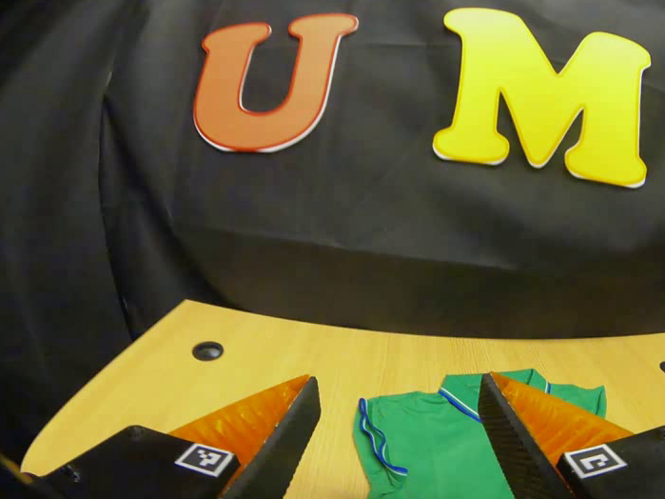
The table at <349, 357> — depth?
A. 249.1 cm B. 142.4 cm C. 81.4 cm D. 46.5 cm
D
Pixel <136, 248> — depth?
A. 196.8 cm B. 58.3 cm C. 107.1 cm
B
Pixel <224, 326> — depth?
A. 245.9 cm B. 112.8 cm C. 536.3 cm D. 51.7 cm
D
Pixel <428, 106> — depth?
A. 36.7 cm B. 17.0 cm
A
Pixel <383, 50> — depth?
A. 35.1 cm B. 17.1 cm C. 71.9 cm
A
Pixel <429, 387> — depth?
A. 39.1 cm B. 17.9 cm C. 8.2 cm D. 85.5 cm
A
